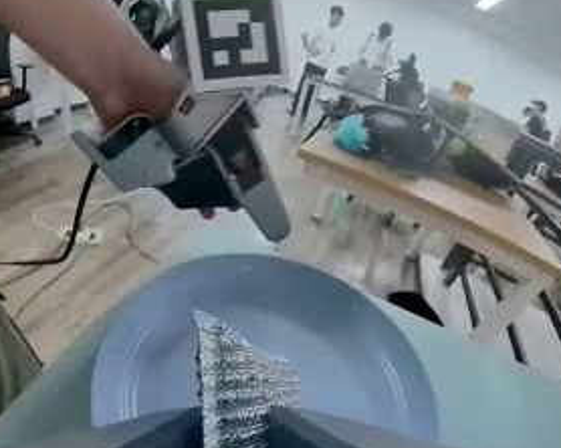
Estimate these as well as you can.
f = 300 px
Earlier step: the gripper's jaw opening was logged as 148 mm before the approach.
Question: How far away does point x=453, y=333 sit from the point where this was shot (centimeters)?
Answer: 33.8

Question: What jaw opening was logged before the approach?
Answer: 148 mm

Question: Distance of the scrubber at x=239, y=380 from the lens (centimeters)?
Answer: 9.6

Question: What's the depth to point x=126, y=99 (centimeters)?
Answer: 18.9

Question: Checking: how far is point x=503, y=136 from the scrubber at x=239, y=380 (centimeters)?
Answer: 160.3

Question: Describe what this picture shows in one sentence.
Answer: A gripper holds a silvery, ribbed scrubbing pad over a round blue-grey plate, while a person's arm with another gripper device reaches in and people stand around tables in the room behind.

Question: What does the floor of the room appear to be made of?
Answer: The floor appears to be made of wood or wood-look planks.

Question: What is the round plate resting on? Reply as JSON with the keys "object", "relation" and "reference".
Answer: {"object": "round plate", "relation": "on", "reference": "pale blue-green tabletop"}

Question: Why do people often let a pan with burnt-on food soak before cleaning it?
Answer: Soaking softens the stuck food so that it comes off more easily.

